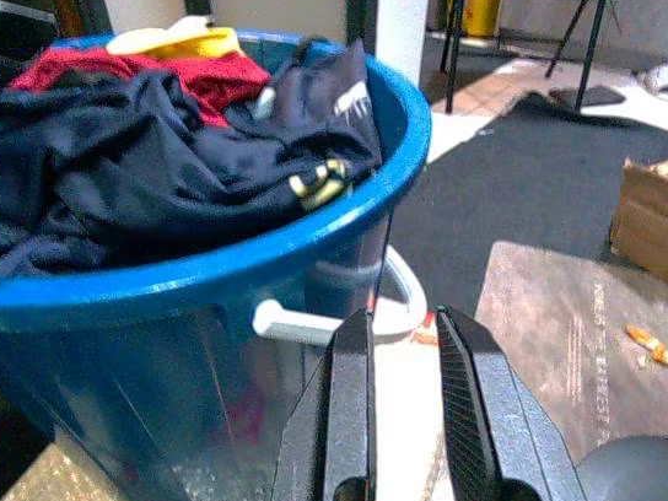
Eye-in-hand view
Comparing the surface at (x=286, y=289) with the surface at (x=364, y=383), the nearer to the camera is the surface at (x=364, y=383).
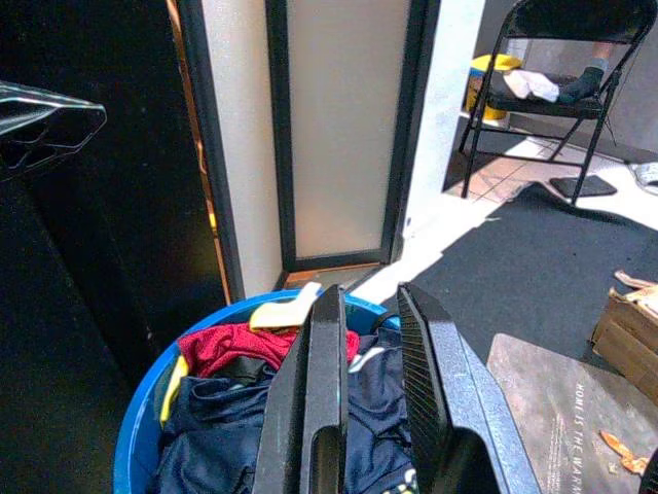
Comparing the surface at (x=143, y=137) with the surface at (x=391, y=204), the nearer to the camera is the surface at (x=143, y=137).
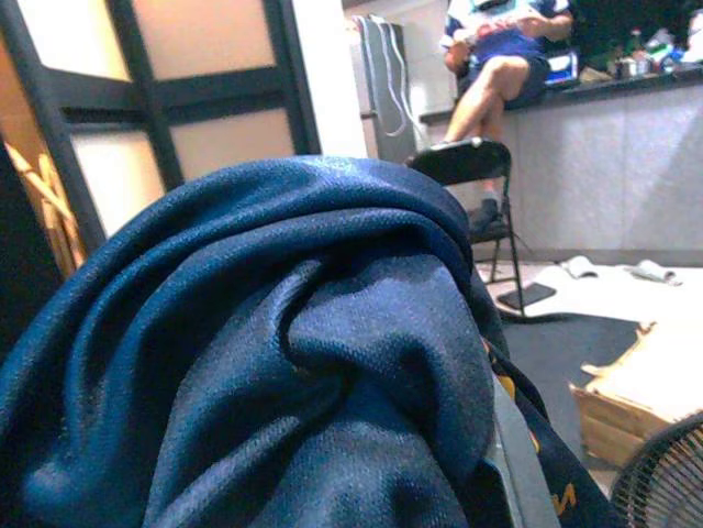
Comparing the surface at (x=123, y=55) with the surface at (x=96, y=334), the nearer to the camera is the surface at (x=96, y=334).
